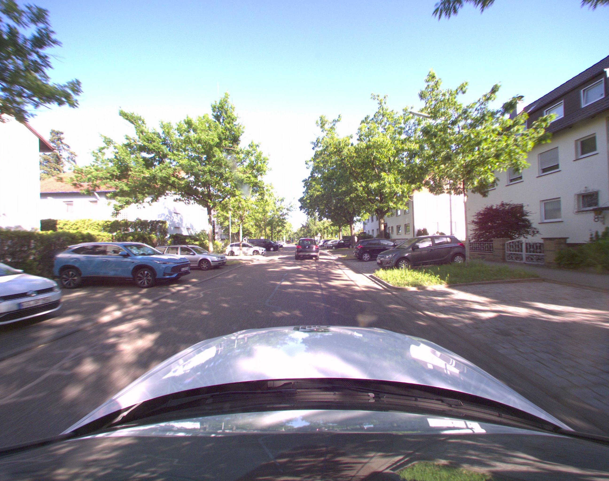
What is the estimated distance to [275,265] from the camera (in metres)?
14.1

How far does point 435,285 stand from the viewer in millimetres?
6748

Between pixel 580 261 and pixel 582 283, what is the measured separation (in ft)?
8.79

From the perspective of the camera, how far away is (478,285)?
21.3ft

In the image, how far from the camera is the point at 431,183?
382 inches

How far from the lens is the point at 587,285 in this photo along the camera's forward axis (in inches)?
223

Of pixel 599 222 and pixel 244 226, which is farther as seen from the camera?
pixel 244 226

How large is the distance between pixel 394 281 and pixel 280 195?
129 ft

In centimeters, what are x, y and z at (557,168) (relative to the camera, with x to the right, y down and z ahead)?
(1391, -392, 1273)

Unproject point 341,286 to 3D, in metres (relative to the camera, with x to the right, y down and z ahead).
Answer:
(1.07, 1.50, 7.38)

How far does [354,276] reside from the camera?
9.39 meters

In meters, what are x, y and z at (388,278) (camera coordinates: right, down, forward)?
(2.80, 1.35, 7.97)

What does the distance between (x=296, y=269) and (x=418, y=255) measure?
574 cm

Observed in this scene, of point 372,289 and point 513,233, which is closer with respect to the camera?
point 372,289

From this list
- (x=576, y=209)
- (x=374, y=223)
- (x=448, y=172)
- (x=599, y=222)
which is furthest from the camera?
(x=374, y=223)

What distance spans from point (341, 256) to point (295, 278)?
11.2 m

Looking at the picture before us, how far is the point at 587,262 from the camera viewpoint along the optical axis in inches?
288

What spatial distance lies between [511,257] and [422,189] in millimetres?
5454

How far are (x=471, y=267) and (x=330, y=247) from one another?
85.4 feet

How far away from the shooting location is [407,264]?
30.7 ft

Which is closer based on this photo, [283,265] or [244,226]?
[283,265]

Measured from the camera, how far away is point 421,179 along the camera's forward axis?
9.14m

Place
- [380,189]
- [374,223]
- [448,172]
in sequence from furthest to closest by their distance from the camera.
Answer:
[374,223], [380,189], [448,172]
